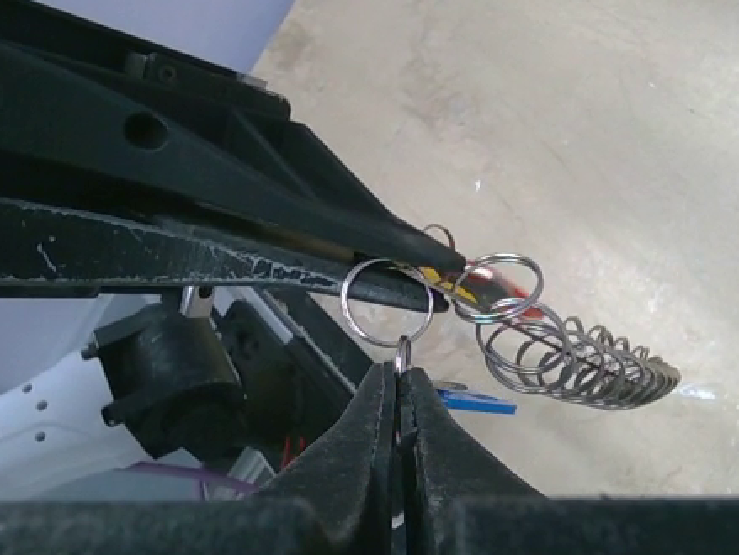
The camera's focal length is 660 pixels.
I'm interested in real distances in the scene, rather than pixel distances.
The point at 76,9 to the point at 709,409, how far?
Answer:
about 55 centimeters
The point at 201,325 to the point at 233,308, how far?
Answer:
about 14 centimeters
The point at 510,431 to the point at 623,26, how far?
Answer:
about 27 centimeters
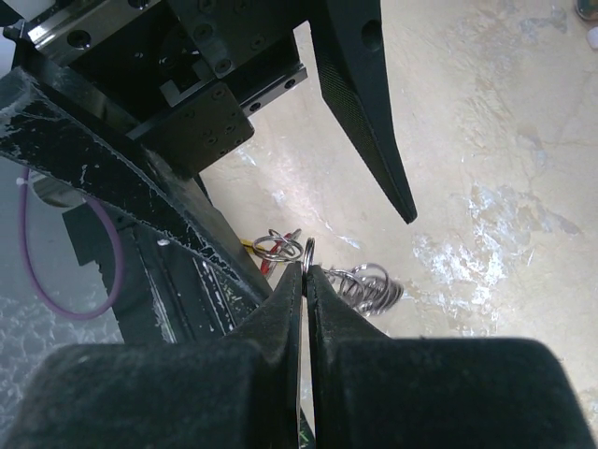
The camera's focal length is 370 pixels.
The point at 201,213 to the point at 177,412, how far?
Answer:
about 12 centimeters
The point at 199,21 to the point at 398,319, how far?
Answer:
about 33 centimeters
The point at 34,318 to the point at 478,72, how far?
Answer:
about 57 centimeters
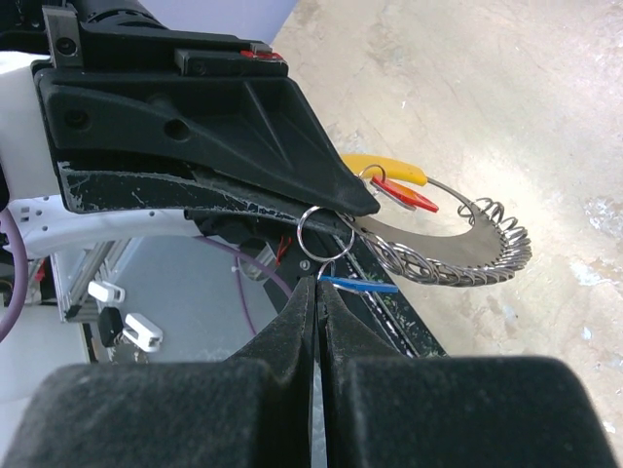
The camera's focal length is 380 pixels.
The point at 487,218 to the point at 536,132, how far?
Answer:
about 18 centimeters
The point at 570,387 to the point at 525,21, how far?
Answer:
about 45 centimeters
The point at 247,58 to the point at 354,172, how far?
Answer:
about 7 centimeters
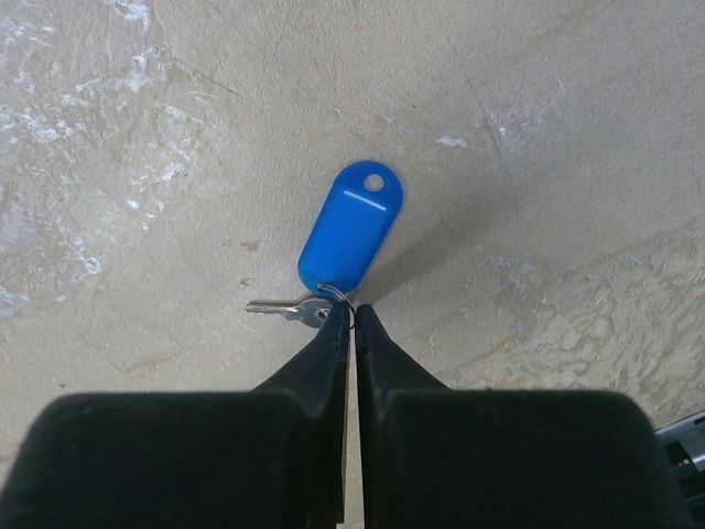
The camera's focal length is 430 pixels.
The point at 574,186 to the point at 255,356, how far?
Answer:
about 13 centimeters
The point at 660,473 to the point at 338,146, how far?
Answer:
about 11 centimeters
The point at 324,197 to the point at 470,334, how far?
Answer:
about 8 centimeters
